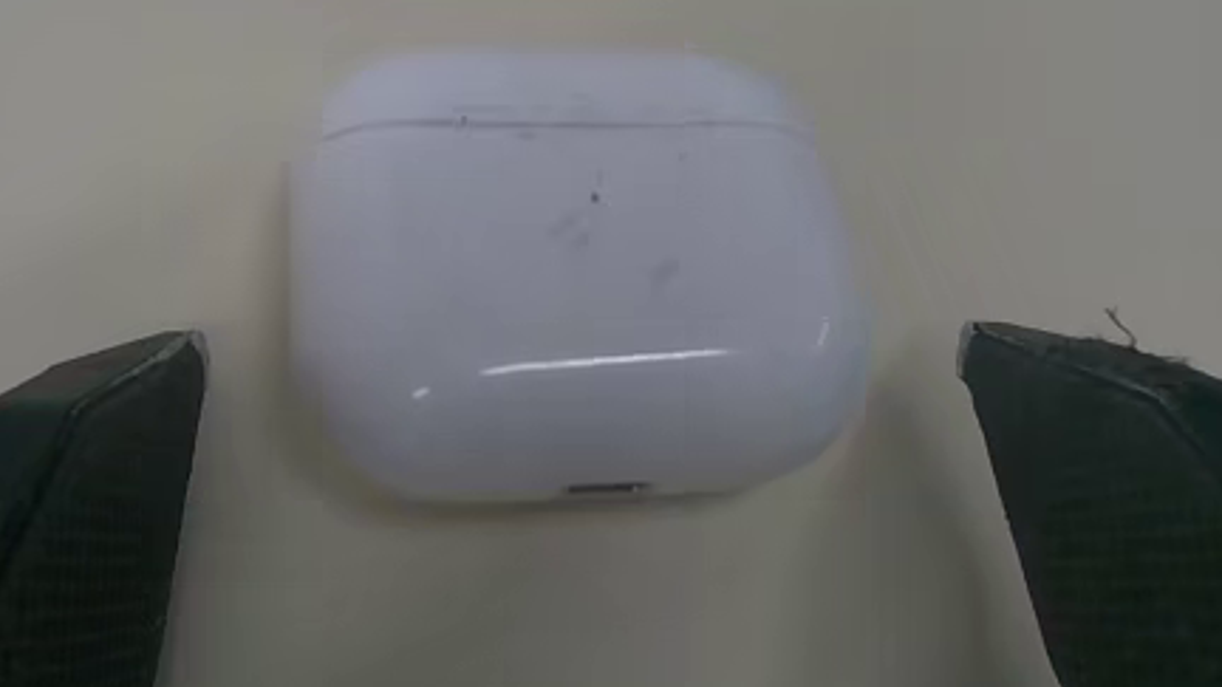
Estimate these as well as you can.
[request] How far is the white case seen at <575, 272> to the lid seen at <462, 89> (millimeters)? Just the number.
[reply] 21
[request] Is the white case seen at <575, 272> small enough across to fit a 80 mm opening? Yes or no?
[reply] yes
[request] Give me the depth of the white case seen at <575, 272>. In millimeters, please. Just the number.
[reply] 90
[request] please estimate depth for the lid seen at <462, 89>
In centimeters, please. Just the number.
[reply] 9.9
